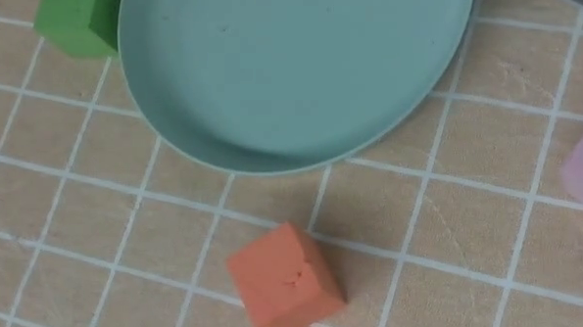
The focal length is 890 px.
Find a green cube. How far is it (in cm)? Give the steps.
Location: (78, 11)
Edges: (38, 8), (118, 15)
Size in pixels = sqrt((118 - 38)^2 + (15 - 8)^2) = 80 px
Physical size ≈ 4.1 cm
Distance from the camera = focal length * physical size / size in pixels = 890 * 4.1 / 80 = 45.6 cm
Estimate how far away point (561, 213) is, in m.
0.38
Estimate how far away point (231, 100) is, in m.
0.45
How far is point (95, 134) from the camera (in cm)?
47.5
